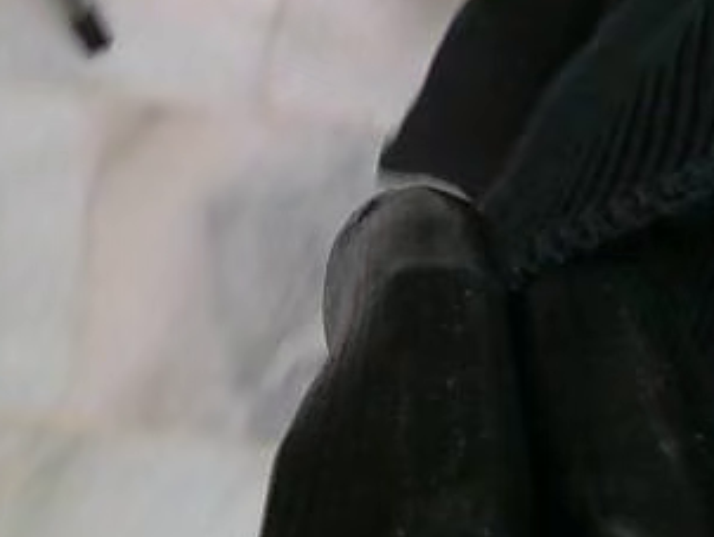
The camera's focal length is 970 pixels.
Input: How much distance separates the camera from point (622,277)? (Unit: inches) Answer in JSON.
Output: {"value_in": 2.7}
Input: Which of point (658,211) and point (261,294) is the camera farther from? Answer in JSON.
Output: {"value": "point (261,294)"}
Input: Please give distance of point (542,296) from point (658,209). (Unit: inches) Answer in JSON.
Output: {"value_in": 0.4}
Input: How far is point (299,69) away from point (622,277)? (Unit: inches) Answer in JSON.
Output: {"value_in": 28.2}
Input: Compare the depth of point (658,209) and point (83,131); which is closer to the camera? Answer in JSON.
Output: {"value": "point (658,209)"}
